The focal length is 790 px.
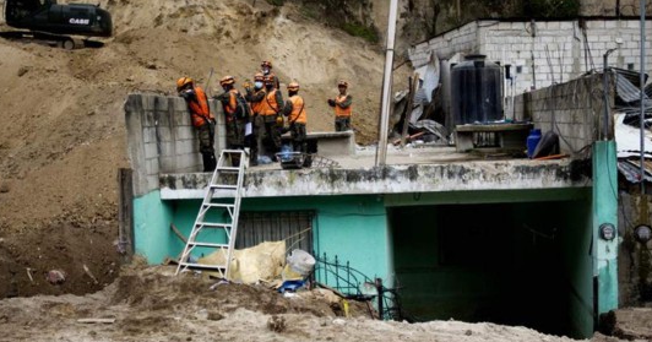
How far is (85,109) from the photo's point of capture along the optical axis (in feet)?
67.6

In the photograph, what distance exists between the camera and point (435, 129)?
68.2ft

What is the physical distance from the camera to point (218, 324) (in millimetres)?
8920

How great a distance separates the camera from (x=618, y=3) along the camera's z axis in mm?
27471

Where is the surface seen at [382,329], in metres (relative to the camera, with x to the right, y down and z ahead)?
(0.64, 1.79, 8.95)

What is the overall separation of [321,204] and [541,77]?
1268cm

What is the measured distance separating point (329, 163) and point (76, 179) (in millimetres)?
7321

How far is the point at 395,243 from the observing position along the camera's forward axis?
1509 cm

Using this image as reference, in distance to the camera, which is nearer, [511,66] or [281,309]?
[281,309]

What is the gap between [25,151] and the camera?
19676 mm

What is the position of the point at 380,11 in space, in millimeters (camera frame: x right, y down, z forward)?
(2090, -6102, 30312)

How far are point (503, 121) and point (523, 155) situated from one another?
2.27 metres

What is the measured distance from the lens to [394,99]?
23.6 meters

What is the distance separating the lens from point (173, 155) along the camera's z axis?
1218 cm

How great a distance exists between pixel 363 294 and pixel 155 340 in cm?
406

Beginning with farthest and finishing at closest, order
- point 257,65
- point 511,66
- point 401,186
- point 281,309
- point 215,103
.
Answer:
point 257,65, point 511,66, point 215,103, point 401,186, point 281,309

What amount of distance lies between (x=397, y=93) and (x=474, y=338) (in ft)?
52.8

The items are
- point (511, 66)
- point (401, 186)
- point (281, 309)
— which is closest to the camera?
point (281, 309)

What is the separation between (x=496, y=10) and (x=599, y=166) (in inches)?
825

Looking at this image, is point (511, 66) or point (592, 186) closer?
point (592, 186)

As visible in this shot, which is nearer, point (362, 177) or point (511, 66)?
point (362, 177)

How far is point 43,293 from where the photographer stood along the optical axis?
10.9 m

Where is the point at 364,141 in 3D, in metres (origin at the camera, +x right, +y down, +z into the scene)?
(1.17, -0.89, 23.97)
